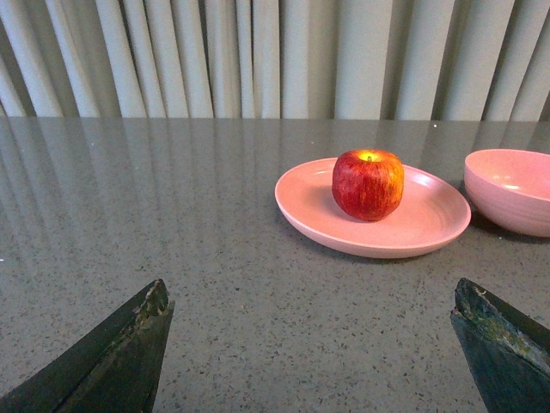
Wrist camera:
Operator: If we cropped this photo down to only its right half, would the part of the bowl at (524, 211) still be in it?
A: no
B: yes
Robot: B
Operator: If this photo were flipped top-to-bottom, on which side would the apple at (367, 175) appear, right or left?
A: left
B: right
Robot: B
Operator: To bring the apple at (367, 175) within the gripper's grasp, should the gripper travel toward the camera image's right side?
A: yes
B: no
Robot: A
